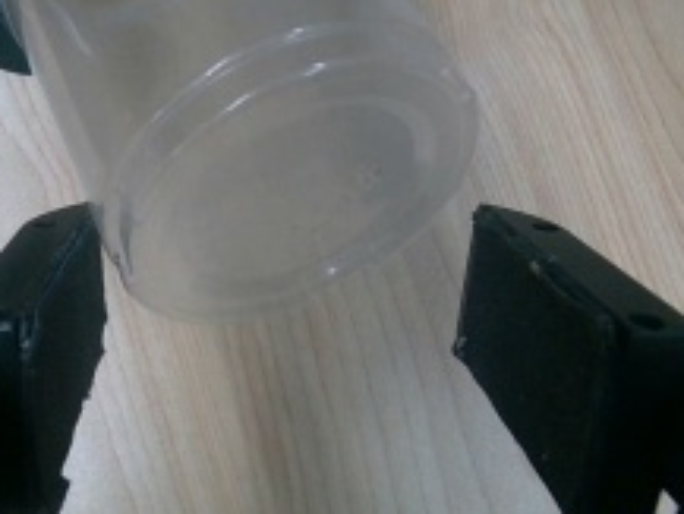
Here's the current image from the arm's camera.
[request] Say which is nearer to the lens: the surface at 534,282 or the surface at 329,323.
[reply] the surface at 534,282
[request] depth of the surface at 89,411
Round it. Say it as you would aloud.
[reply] nineteen centimetres
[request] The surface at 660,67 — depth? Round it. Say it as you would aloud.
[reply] twenty-four centimetres
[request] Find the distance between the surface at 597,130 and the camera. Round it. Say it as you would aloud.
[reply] twenty-four centimetres
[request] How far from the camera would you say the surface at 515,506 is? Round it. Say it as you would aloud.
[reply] twenty-two centimetres
